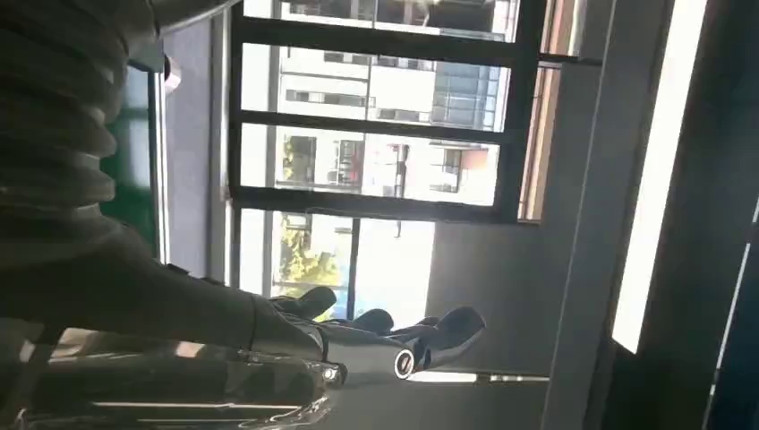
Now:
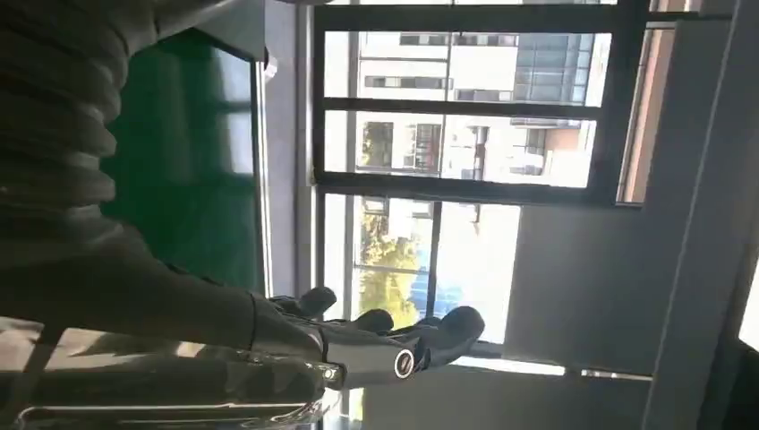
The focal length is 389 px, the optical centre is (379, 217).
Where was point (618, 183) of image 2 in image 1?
[519, 202]
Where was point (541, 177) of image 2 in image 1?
[456, 195]
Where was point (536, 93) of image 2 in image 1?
[452, 116]
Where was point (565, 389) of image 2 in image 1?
[476, 394]
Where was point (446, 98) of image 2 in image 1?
[366, 116]
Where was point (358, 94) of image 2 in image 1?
[278, 108]
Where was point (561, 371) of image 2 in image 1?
[473, 378]
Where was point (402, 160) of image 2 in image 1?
[325, 175]
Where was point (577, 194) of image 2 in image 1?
[486, 211]
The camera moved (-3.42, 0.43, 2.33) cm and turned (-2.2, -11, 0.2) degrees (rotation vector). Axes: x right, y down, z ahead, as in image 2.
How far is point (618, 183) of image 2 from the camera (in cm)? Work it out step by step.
Match in image 1: (519, 202)
Lens distortion: small
Corrected for the turn = (519, 202) rotated by (2.2, 11, -0.2) degrees = (611, 184)
Parallax in x = 611 - 618 = -7 px, too small to triangulate
Depth by eye ≈ 244.7 cm
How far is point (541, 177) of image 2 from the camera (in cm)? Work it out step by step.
Match in image 1: (456, 195)
Lens distortion: small
Corrected for the turn = (456, 195) rotated by (2.2, 11, -0.2) degrees = (538, 178)
Parallax in x = 538 - 541 = -3 px, too small to triangulate
Depth by eye ≈ 261.9 cm
